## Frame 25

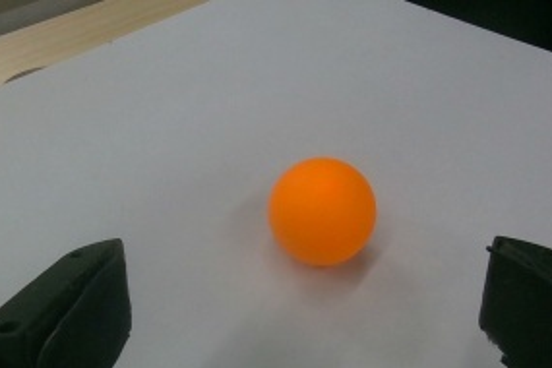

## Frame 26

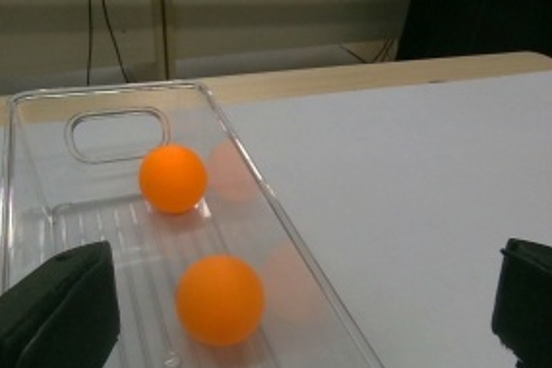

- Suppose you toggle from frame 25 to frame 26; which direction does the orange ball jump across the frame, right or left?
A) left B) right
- A
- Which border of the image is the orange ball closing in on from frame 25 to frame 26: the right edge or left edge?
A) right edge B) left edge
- B
